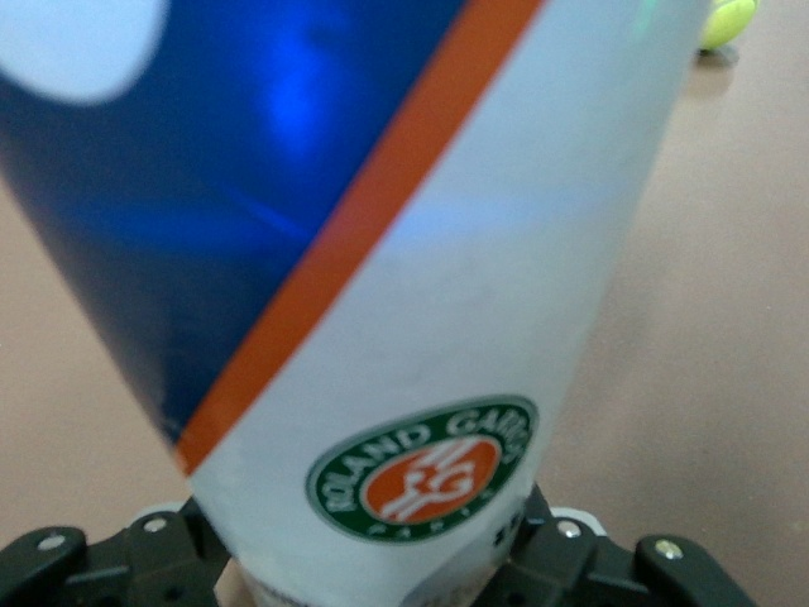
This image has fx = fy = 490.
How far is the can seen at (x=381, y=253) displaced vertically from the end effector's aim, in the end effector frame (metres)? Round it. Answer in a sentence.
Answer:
On the wrist cam picture, the can seen at (x=381, y=253) is away from where the fingers aim, vertically, by 0.08 m up.
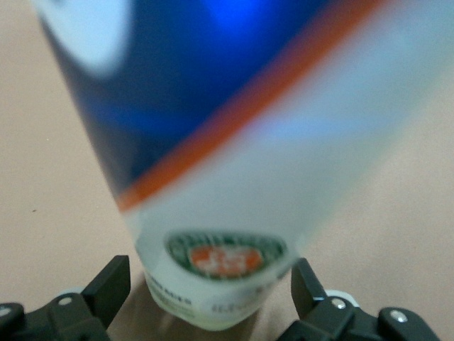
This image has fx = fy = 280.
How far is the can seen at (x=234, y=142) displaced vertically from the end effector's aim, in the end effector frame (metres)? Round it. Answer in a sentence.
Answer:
On the wrist cam picture, the can seen at (x=234, y=142) is away from where the fingers aim, vertically, by 0.08 m up.
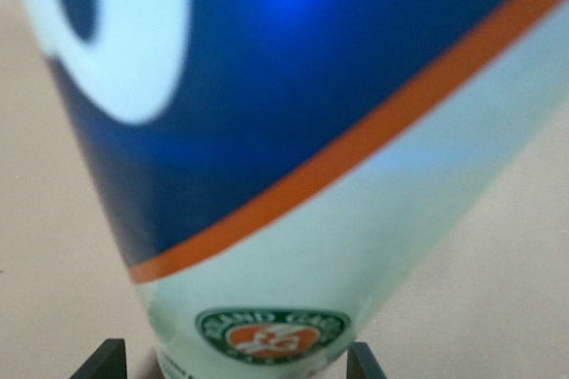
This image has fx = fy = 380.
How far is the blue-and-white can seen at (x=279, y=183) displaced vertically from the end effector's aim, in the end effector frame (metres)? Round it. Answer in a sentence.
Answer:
On the wrist cam picture, the blue-and-white can seen at (x=279, y=183) is away from where the fingers aim, vertically, by 0.08 m up.
